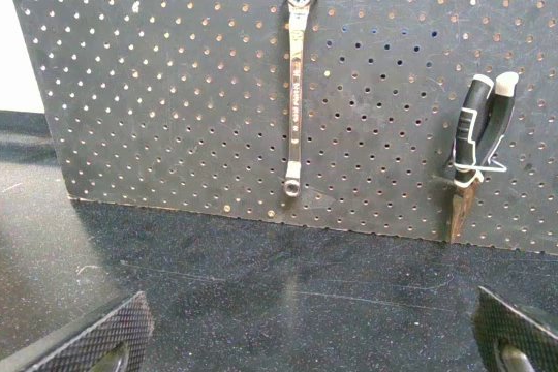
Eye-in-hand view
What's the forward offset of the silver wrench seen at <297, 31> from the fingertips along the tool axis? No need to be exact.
The silver wrench seen at <297, 31>: 25 cm.
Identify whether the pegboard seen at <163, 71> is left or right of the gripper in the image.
Going by the photo, left.
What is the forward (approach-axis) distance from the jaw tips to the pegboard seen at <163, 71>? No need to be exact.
Around 27 cm forward.
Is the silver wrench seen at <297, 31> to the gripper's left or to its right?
It's left for the silver wrench seen at <297, 31>.
